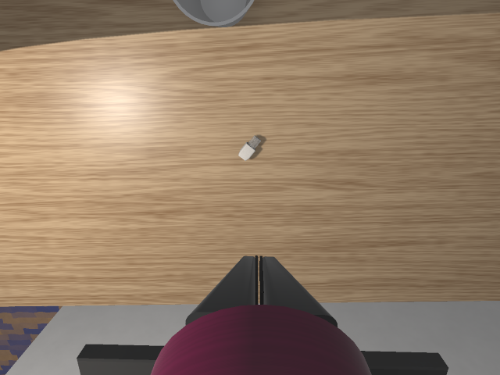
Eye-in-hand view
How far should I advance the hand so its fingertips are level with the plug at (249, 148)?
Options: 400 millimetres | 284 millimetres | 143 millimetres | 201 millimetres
284 millimetres
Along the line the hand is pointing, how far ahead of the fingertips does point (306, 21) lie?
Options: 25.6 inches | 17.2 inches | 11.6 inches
11.6 inches
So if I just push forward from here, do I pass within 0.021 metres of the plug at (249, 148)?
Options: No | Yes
Yes
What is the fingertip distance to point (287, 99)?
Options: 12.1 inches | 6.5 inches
12.1 inches
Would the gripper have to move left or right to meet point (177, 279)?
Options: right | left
left
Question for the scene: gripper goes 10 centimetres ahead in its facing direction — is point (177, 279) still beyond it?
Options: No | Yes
Yes
